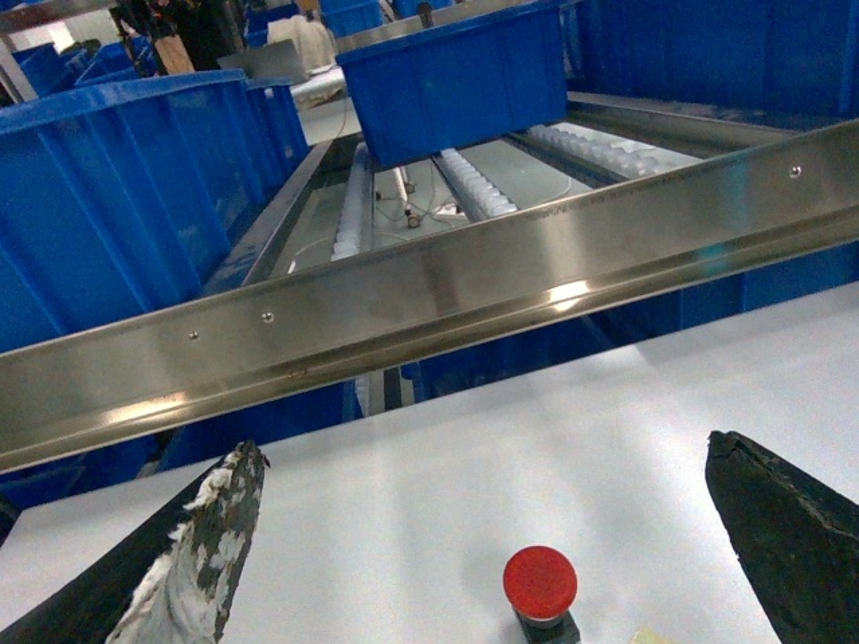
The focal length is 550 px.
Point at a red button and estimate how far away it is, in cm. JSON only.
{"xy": [540, 586], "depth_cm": 27.7}
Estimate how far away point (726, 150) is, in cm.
51.4
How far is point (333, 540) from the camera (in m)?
0.41
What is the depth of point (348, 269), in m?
0.40
